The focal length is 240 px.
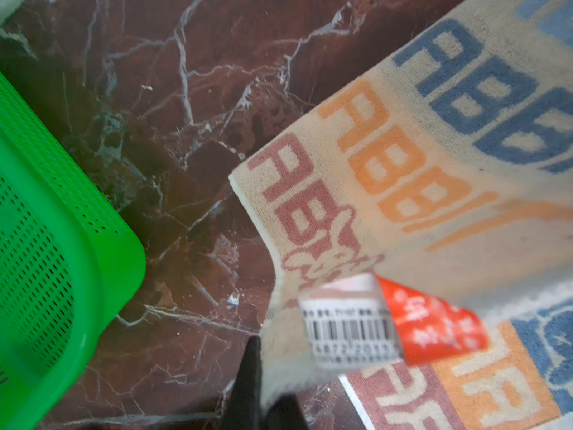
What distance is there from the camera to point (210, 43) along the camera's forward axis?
0.689 ft

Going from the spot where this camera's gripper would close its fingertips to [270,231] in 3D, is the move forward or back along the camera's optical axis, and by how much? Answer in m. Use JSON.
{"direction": "forward", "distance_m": 0.111}

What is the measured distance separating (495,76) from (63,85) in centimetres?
37.1

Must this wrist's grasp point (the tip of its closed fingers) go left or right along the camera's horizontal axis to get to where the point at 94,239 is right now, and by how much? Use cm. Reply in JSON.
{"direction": "left", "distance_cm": 12.4}

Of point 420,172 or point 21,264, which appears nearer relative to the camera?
point 420,172

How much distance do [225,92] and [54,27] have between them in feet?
0.653

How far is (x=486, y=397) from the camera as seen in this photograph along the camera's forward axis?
19.8cm

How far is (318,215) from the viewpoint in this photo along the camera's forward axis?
0.641ft

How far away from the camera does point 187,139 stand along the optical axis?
0.216m

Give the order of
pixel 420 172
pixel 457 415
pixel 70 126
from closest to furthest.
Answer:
pixel 420 172, pixel 457 415, pixel 70 126

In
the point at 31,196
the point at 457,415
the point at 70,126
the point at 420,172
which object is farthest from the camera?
the point at 70,126

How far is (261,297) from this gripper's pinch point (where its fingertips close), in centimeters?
12.2

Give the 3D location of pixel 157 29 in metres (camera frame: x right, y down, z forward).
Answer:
(-0.120, -0.162, 0.215)

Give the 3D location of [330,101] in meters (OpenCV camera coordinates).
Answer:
(0.035, -0.086, 0.199)

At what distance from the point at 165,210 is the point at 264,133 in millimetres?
115

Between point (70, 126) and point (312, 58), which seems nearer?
point (312, 58)

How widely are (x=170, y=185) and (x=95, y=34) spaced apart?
16.1 centimetres

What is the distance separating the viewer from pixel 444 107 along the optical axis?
7.00 inches

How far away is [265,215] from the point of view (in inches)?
8.03

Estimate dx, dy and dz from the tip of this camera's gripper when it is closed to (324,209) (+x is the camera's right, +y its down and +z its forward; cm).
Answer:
(3.8, -5.5, 10.0)

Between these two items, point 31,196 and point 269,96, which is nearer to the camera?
point 31,196

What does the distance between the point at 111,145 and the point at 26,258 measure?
146mm

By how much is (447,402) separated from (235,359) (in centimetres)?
17.4

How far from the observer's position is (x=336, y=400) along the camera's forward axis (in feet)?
0.690

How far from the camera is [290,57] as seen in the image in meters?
0.204

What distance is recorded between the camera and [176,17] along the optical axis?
21.2 centimetres

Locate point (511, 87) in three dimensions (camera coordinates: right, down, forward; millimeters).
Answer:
(144, -77, 169)
